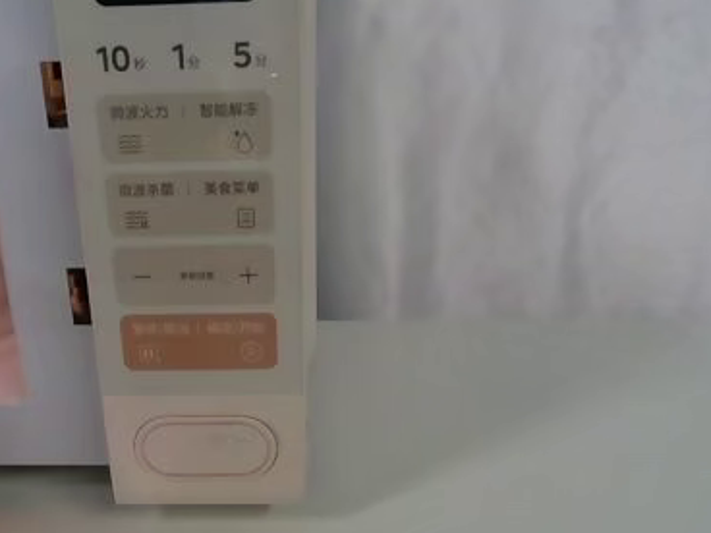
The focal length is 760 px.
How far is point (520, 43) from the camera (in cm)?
53.7
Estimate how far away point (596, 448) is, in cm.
37.7
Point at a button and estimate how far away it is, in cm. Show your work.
Position in the image: (178, 448)
Edge pixels: (136, 447), (277, 447)
Size in the image = 277 − 136 = 141 px
Physical size ≈ 5.7 cm
Depth = focal length × physical size ÷ size in the image = 760 × 5.7 ÷ 141 = 30.7 cm
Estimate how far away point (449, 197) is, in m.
0.587
